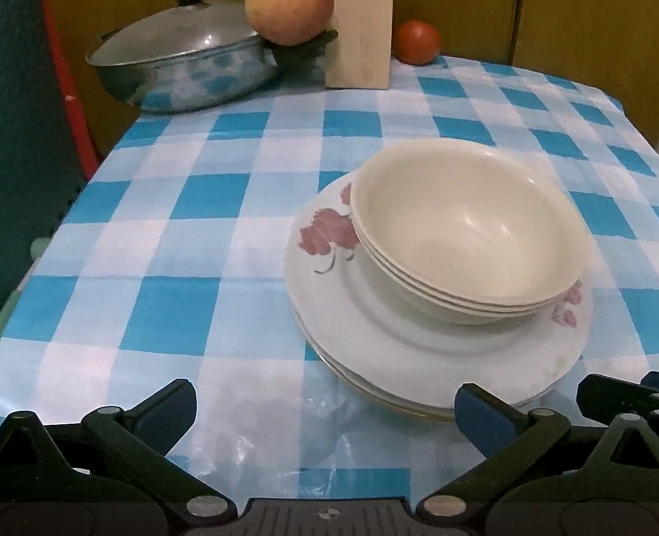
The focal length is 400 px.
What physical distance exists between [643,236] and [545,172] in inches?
4.41

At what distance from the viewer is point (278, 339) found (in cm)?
22.2

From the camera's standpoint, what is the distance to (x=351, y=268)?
0.216 m

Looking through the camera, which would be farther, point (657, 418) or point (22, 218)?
point (22, 218)

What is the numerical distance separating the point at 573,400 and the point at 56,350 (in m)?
0.316

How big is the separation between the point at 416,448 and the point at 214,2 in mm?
508

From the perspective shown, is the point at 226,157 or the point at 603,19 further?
the point at 603,19

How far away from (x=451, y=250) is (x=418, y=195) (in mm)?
35

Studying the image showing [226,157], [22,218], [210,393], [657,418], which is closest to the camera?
[657,418]

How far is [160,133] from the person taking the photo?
0.385 metres

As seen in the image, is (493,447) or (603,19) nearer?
(493,447)

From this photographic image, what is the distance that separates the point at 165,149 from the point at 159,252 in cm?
14.6

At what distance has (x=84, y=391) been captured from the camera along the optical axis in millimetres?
197

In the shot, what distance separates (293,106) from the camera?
41.0 centimetres

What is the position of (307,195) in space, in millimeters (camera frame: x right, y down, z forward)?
(-17, -56, 306)

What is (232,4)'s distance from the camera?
0.415 metres

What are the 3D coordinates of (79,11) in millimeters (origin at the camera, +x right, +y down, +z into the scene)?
(-423, -448, 491)

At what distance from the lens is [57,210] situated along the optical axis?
2.359 feet

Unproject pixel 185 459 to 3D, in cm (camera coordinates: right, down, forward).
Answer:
(-7.2, 9.3, 17.5)

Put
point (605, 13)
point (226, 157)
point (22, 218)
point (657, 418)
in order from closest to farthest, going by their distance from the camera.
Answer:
point (657, 418) < point (226, 157) < point (605, 13) < point (22, 218)

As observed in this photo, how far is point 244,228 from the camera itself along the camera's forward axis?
283 millimetres

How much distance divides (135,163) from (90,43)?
42.3 cm

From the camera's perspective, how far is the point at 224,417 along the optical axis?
19.0cm
